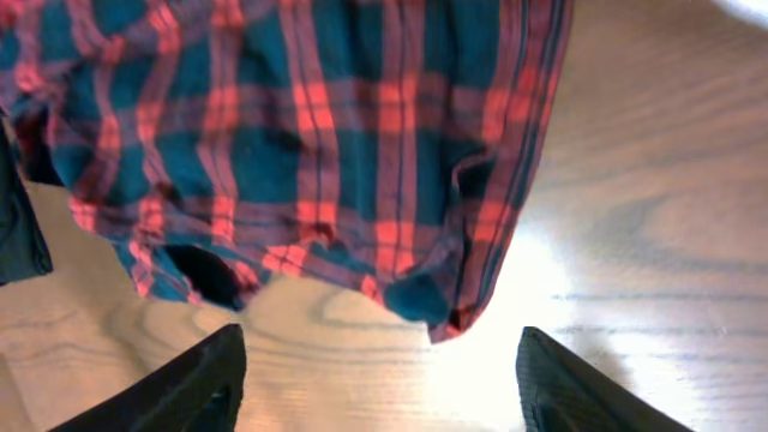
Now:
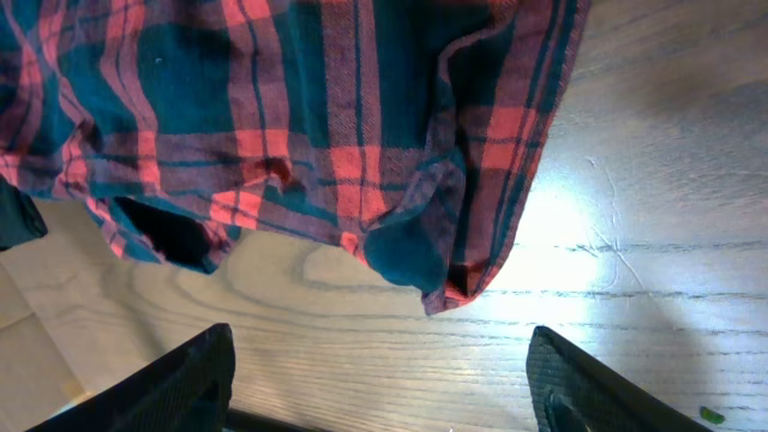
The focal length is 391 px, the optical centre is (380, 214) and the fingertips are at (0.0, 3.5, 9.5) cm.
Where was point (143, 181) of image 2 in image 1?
[212, 234]
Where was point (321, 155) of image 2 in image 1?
[368, 226]
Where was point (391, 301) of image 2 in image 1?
[398, 336]
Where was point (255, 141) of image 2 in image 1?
[311, 210]
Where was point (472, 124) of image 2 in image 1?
[469, 210]
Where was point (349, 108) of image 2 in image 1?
[392, 198]
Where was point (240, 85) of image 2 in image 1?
[306, 171]
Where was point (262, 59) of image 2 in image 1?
[324, 155]
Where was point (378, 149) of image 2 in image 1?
[412, 226]
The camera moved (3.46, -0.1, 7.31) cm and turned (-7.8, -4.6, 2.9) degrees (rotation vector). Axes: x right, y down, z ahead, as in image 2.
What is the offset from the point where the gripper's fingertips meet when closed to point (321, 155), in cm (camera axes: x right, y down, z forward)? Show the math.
Same point in image 1: (368, 226)
Lens distortion: small
With the camera's turn undone = (368, 226) rotated by (7.8, 4.6, -2.9) degrees = (399, 172)
Parallax in x = 399 − 321 = 78 px
Pixels from centre = 399 − 380 = 19 px
Depth = (focal length × move right − pixels from centre × move ahead) ÷ parallax = (391 × 3.46 − 19 × 7.31) ÷ 78 = (1352.86 − 138.89) ÷ 78 = 1213.97 ÷ 78 = 15.6 cm
Right of the camera = (x − centre x) × depth ÷ focal length = (321 − 380) × 15.6 ÷ 391 = -2.4 cm
Down from the camera = (y − centre y) × depth ÷ focal length = (155 − 214) × 15.6 ÷ 391 = -2.4 cm
From the fingertips = (right, down, depth) − fingertips = (-2.4, -2.4, 15.6) − (0.0, 3.5, 9.5) = (-2.4, -5.9, 6.1) cm
If I closed now, would that point be between the fingertips? no
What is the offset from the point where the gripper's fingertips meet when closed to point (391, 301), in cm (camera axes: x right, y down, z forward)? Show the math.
Same point in image 1: (398, 336)
Lens distortion: small
With the camera's turn undone = (398, 336) rotated by (7.8, 4.6, -2.9) degrees = (433, 278)
Parallax in x = 433 − 391 = 42 px
Pixels from centre = 433 − 380 = 53 px
Depth = (focal length × move right − pixels from centre × move ahead) ÷ parallax = (391 × 3.46 − 53 × 7.31) ÷ 42 = (1352.86 − 387.43) ÷ 42 = 965.43 ÷ 42 = 23.0 cm
Right of the camera = (x − centre x) × depth ÷ focal length = (391 − 380) × 23.0 ÷ 391 = 0.6 cm
Down from the camera = (y − centre y) × depth ÷ focal length = (301 − 214) × 23.0 ÷ 391 = 5.1 cm
From the fingertips = (right, down, depth) − fingertips = (0.6, 5.1, 23.0) − (0.0, 3.5, 9.5) = (0.6, 1.6, 13.5) cm
If I closed now, would that point be between the fingertips? no
